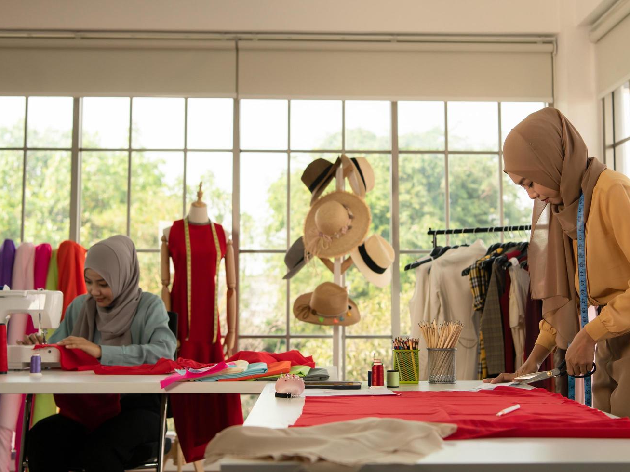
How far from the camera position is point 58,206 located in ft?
16.9

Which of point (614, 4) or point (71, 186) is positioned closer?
point (614, 4)

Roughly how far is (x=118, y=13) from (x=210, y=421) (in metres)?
3.13

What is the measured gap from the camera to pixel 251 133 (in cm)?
516

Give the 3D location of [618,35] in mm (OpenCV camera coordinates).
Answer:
(1992, -1317, 4412)

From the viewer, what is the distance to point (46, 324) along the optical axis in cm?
319

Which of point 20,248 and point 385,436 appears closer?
point 385,436

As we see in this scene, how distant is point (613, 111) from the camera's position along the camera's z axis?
4629 millimetres

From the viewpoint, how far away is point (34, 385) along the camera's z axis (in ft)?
8.59

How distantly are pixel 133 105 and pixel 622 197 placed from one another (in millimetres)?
4061

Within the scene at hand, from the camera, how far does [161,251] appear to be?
456cm

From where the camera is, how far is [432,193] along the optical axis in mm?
5194

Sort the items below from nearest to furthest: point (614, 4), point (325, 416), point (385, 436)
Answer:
point (385, 436)
point (325, 416)
point (614, 4)

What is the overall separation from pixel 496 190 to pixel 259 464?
4.34m

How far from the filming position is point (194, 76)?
16.5 feet

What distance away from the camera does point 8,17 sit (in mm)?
4920

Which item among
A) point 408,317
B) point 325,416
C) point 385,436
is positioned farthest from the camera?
point 408,317

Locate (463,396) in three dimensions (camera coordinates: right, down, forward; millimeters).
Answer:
(418, 452, 1911)

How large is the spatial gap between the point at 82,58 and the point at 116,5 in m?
0.47

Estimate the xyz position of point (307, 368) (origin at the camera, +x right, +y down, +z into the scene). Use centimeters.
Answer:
(-3, 53, 272)

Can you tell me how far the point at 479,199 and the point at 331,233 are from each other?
144 cm

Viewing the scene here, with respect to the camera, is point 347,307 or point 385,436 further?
point 347,307

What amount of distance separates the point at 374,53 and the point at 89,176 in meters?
2.32
